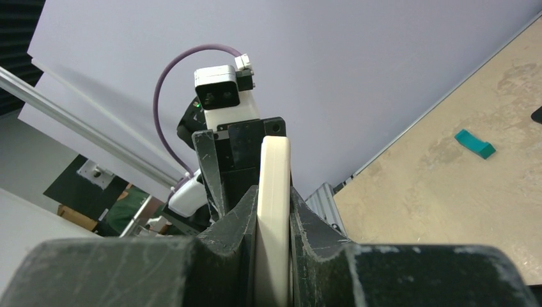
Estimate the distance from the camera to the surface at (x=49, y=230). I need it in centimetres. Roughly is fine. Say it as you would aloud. two hundred forty-nine centimetres
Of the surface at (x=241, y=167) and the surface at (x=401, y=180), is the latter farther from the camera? yes
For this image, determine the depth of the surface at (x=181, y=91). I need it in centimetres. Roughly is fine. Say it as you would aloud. eighty centimetres
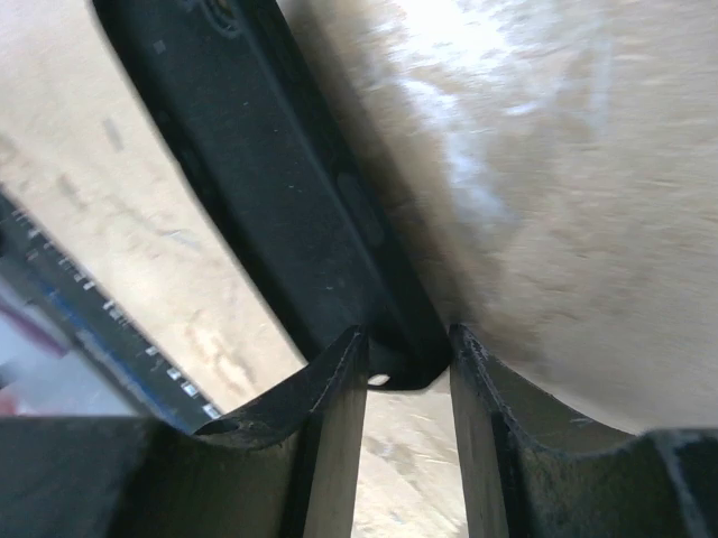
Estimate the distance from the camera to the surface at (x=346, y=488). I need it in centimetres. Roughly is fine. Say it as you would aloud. eleven centimetres
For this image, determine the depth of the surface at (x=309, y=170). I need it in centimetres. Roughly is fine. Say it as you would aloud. fourteen centimetres
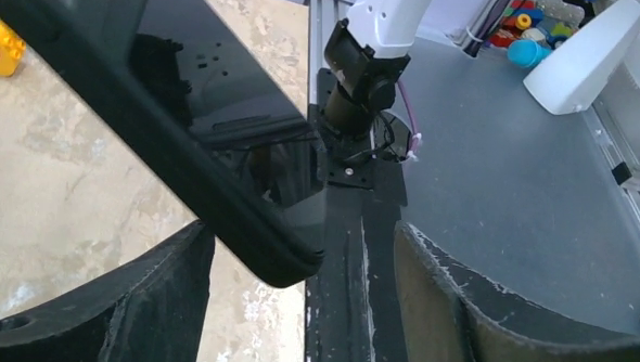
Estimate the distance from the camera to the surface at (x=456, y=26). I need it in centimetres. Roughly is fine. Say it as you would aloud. eighty-two centimetres
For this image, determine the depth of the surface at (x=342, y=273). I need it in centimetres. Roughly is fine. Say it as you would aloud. forty-eight centimetres
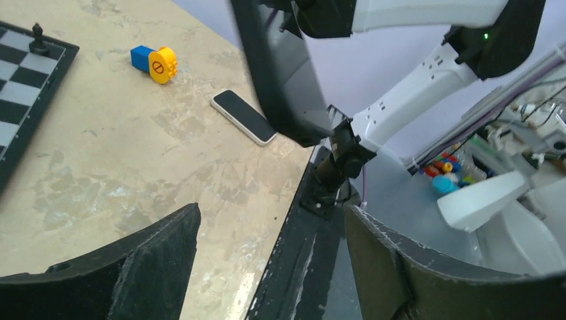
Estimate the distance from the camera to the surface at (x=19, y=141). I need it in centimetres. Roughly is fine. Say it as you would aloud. thirty-five centimetres
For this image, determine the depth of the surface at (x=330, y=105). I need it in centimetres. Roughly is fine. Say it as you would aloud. eighty-five centimetres
